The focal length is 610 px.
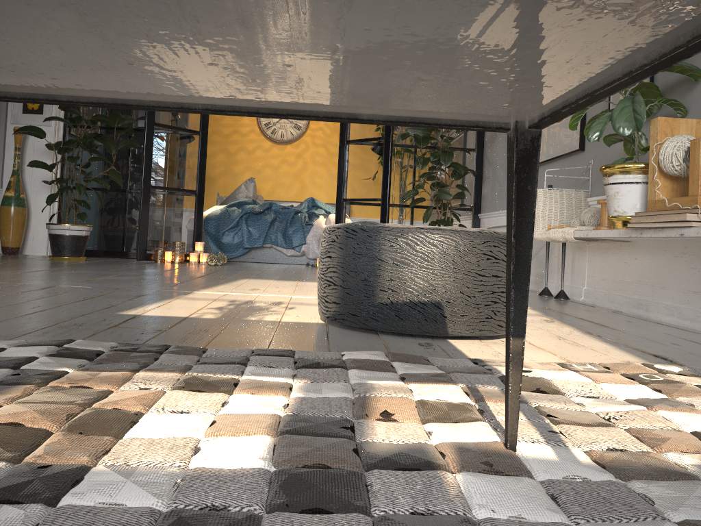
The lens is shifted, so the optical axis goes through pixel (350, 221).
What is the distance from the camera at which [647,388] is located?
1.23 m

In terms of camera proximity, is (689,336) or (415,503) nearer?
(415,503)

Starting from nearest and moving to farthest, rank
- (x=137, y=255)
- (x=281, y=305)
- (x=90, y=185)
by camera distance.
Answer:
(x=281, y=305) → (x=137, y=255) → (x=90, y=185)

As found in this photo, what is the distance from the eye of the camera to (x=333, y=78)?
63 cm

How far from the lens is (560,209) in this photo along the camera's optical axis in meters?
3.44

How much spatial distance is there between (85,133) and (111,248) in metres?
1.12

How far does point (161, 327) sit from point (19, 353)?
23.2 inches

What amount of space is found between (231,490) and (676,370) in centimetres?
118

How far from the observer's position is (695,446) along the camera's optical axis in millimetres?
861

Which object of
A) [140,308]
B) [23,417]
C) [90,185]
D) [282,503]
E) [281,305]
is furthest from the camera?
[90,185]

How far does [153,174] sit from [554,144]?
336 cm

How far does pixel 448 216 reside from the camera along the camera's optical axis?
230 inches

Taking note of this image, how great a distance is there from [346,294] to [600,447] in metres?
1.12

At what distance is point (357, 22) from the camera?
47 centimetres

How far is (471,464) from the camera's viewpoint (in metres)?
0.74

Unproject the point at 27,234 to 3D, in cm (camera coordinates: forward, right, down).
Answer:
(549, -293, 12)

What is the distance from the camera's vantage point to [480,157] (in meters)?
5.87

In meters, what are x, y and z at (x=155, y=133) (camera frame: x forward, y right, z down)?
(5.34, -1.72, -0.78)

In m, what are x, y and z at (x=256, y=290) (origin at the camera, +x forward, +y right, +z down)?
(3.12, -0.49, 0.36)

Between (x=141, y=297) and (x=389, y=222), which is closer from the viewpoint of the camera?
(x=141, y=297)

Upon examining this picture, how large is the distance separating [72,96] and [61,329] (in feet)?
3.55

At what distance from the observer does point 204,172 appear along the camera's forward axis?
5.72 meters

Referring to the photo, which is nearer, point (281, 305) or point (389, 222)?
point (281, 305)
